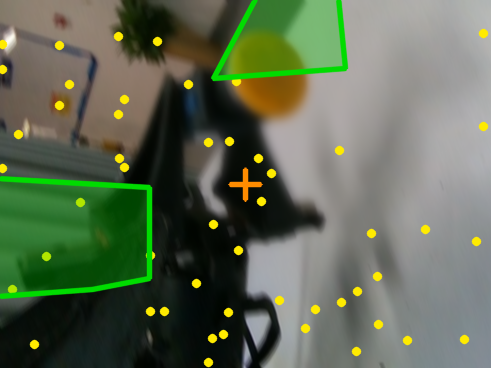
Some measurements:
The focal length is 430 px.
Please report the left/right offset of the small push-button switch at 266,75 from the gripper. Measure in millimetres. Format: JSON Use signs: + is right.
{"right_mm": -22}
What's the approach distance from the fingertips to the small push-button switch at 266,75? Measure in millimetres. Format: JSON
{"value_mm": 85}
